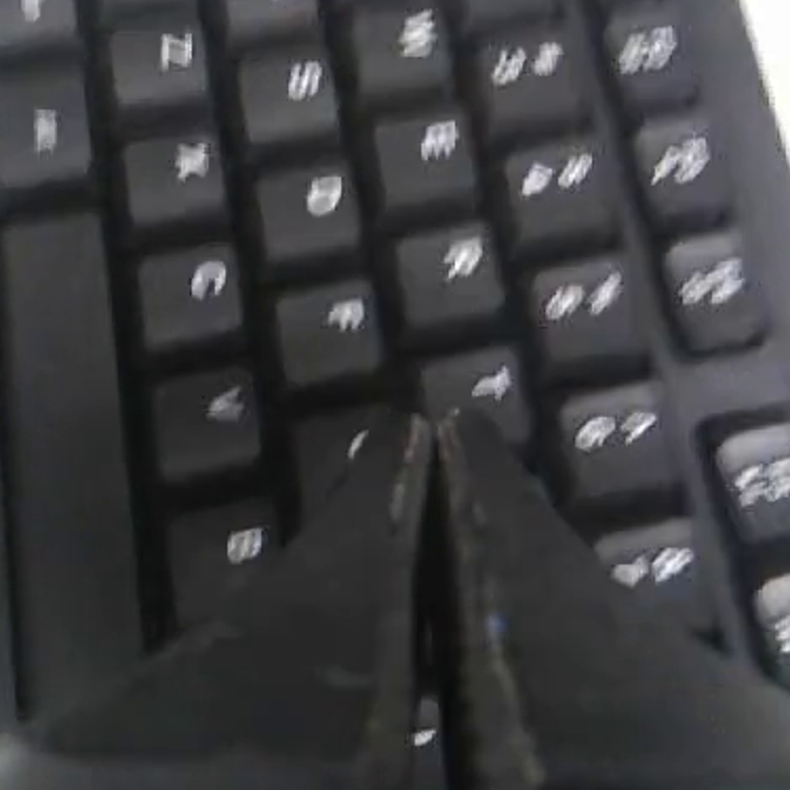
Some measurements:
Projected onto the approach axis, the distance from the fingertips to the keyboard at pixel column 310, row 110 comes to 55 mm.
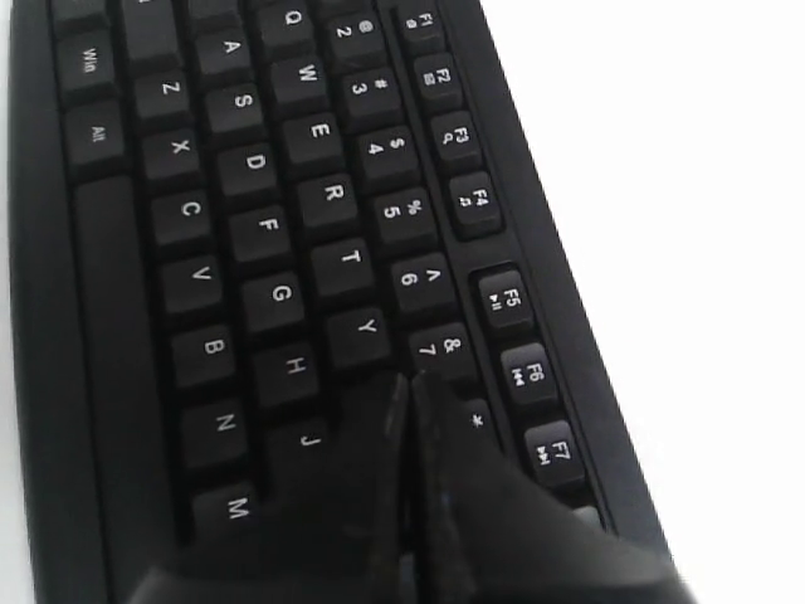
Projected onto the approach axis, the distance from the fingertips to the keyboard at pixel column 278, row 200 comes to 59 mm.
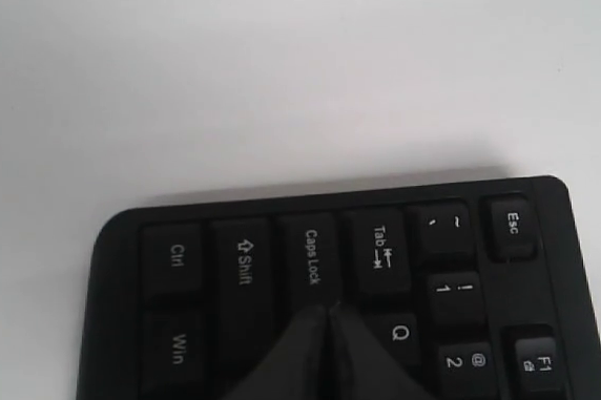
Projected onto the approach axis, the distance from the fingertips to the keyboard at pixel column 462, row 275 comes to 24 mm.
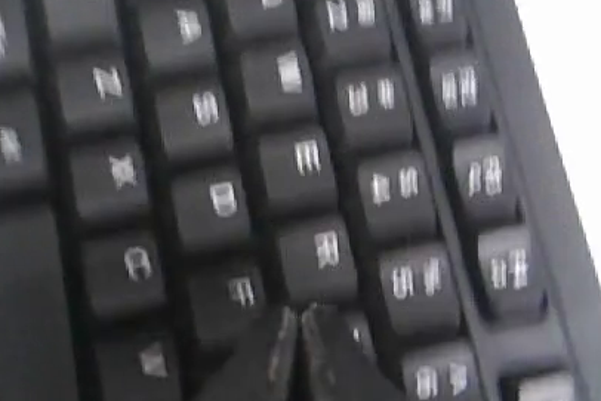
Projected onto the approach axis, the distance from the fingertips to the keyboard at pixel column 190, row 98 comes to 46 mm.
